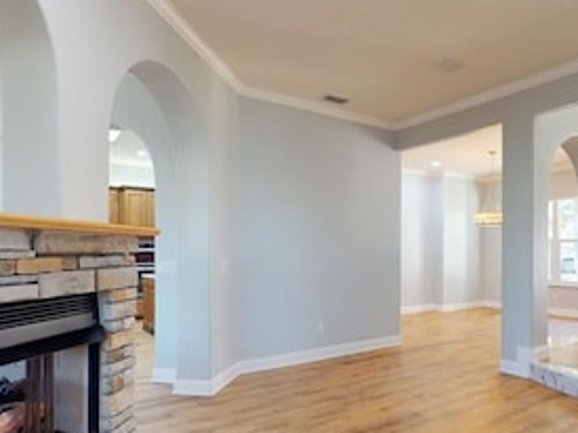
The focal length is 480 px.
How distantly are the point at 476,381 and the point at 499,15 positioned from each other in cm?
307

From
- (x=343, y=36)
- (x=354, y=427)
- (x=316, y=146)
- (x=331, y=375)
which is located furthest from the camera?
(x=316, y=146)

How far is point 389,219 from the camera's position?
609 centimetres

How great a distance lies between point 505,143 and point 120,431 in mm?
4371

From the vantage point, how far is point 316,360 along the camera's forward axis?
524 centimetres

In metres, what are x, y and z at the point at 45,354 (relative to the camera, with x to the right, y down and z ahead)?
(-0.93, 0.54, 1.91)

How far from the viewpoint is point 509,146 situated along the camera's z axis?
15.8 feet

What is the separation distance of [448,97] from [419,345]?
3.02 meters

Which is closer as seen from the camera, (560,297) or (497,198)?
(560,297)

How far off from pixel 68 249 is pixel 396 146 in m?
4.90

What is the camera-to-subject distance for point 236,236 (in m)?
4.84

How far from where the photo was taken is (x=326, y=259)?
5.48 meters

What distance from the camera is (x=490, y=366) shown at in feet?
15.7

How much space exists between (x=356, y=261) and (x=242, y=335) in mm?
1694

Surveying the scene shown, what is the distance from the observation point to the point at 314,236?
212 inches

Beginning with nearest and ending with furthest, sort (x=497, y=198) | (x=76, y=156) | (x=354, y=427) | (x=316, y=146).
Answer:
(x=76, y=156)
(x=354, y=427)
(x=316, y=146)
(x=497, y=198)

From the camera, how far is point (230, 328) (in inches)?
182

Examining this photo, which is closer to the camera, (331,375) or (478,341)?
(331,375)

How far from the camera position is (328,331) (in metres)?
5.42

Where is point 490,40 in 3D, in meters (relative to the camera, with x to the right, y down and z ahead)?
(1.61, -1.37, 3.81)

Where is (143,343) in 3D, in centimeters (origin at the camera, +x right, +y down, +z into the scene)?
(-190, 174, 652)

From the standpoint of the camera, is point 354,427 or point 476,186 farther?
point 476,186

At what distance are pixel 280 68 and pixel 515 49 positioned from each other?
2.01m
